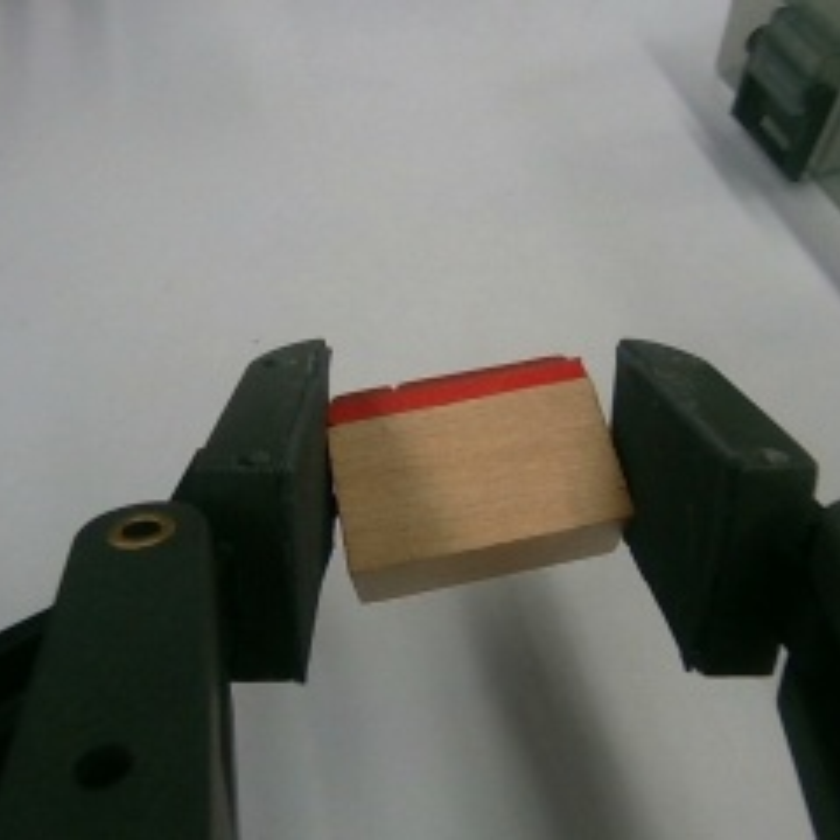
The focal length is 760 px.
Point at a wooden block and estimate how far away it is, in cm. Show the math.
Pixel: (477, 481)
Opposite edges: (340, 501), (612, 450)
Apparent size = sqrt((612 - 340)**2 + (501 - 450)**2) = 277 px
True size ~ 3.2 cm
Depth = focal length * true size / apparent size = 760 * 3.2 / 277 = 8.8 cm
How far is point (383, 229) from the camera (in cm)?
18.6
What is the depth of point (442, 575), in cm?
9.1
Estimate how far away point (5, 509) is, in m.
0.152
